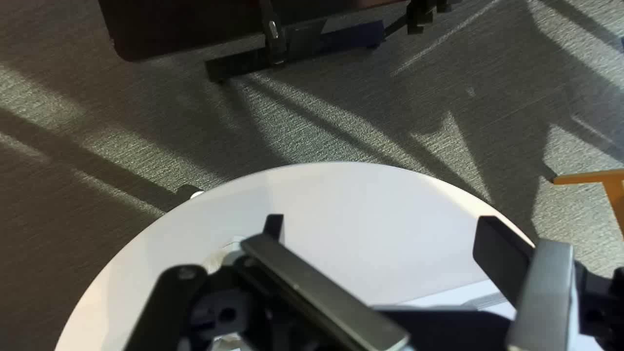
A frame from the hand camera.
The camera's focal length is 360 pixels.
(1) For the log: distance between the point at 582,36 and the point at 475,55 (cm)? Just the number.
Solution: 37.5
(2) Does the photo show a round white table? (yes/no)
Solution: Yes
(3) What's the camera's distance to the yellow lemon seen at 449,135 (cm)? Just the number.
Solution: Not in frame
